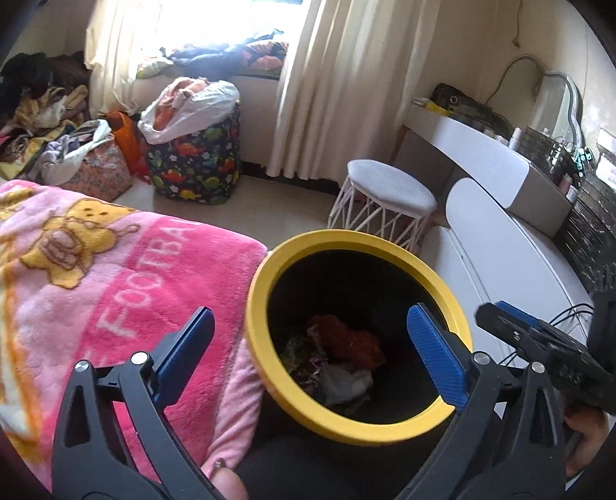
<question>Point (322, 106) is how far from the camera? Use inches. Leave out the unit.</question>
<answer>41.7</answer>
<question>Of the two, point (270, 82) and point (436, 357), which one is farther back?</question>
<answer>point (270, 82)</answer>
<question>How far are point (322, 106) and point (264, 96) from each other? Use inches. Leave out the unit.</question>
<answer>13.3</answer>
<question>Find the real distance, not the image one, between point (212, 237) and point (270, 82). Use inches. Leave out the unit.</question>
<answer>45.7</answer>
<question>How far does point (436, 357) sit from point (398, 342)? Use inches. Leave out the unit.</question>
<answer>12.2</answer>
